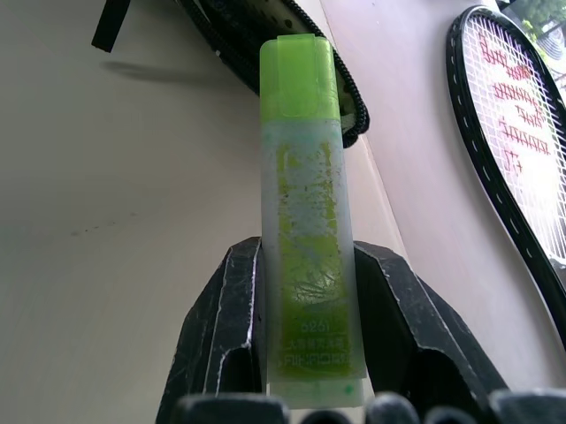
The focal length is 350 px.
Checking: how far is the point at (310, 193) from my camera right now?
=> 3.5 inches.
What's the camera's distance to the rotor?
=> Not found.
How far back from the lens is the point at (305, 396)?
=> 3.1 inches.
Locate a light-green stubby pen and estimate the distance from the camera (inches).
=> (301, 177), 3.5 inches
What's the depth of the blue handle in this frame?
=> Not in the image.
